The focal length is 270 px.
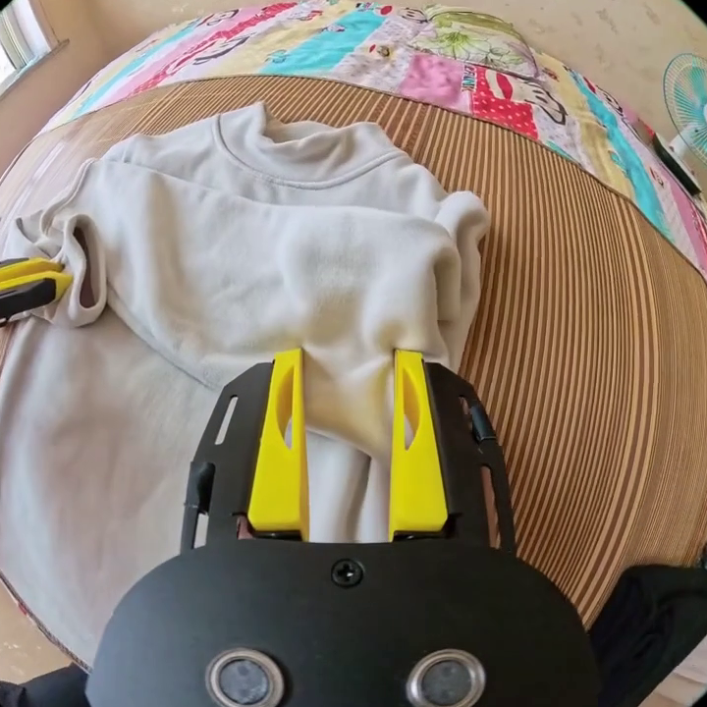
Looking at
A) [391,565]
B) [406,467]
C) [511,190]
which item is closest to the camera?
[391,565]

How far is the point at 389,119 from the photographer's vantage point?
27.8cm

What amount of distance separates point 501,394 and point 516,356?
0.116ft

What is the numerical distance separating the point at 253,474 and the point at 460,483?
0.058 metres

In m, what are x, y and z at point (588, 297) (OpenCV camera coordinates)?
(0.252, -0.062, 0.227)

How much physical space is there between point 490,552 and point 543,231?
31.9 cm

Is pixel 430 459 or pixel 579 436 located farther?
pixel 579 436

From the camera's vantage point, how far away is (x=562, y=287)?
0.226m

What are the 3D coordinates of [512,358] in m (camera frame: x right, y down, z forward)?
(0.129, 0.004, 0.202)

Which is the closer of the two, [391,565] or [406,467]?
[391,565]

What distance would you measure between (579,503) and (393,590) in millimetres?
258

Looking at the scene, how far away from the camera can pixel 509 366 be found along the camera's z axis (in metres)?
0.200

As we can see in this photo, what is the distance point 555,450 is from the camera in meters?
0.187

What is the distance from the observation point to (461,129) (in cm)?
28.5

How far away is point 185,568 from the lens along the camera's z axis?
4.0cm

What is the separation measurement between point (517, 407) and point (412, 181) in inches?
8.10

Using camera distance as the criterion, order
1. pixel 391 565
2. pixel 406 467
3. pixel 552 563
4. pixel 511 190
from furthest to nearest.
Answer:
pixel 511 190 → pixel 552 563 → pixel 406 467 → pixel 391 565

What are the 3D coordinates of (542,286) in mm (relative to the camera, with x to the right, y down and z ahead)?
(181, -65, 223)

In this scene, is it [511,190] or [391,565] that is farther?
[511,190]

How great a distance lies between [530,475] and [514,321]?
129 millimetres

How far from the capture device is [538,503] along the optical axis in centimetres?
17.5

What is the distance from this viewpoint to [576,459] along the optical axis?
0.187 meters

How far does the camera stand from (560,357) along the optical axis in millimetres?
207
